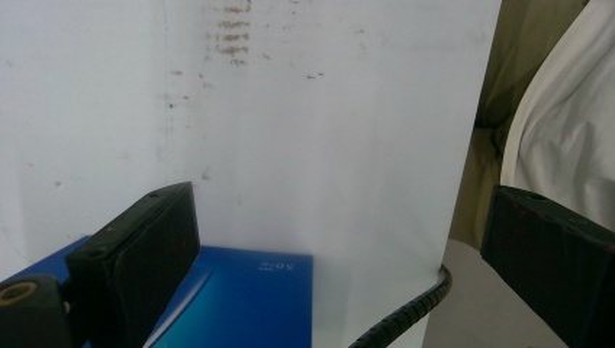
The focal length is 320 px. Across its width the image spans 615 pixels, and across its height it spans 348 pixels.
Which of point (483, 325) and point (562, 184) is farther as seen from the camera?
point (483, 325)

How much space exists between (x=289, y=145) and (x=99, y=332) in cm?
25.1

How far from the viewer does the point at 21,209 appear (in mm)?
327

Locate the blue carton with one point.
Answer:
(241, 300)

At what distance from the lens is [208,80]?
0.29 metres

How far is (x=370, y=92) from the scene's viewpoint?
29.3 centimetres

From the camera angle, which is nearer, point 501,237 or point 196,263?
point 501,237

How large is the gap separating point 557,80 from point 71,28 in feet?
1.67

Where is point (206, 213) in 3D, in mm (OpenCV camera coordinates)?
(-104, 40, 323)

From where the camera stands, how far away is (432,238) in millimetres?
327

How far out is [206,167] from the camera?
0.31 m

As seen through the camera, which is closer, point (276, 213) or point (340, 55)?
point (340, 55)

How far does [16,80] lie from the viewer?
294 mm

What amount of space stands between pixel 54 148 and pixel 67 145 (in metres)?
0.01

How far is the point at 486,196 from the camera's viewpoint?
417mm

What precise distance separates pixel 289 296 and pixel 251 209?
3.85 inches

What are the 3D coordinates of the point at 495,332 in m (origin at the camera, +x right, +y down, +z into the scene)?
(0.647, 0.544, 1.079)

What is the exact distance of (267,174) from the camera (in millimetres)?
313
